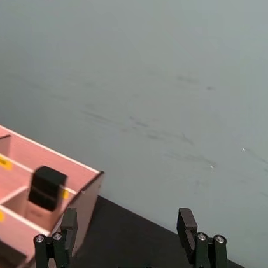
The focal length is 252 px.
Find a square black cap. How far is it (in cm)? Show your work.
Location: (46, 188)
Edges: (39, 206), (54, 169)
Size in pixels = sqrt((54 - 39)**2 + (206 - 169)**2) = 40 px
Physical size ~ 4.8 cm
Distance from the camera = focal length * physical size / size in pixels = 252 * 4.8 / 40 = 30.2 cm
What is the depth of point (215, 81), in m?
0.424
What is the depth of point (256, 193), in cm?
44.2
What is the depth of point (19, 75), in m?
0.567
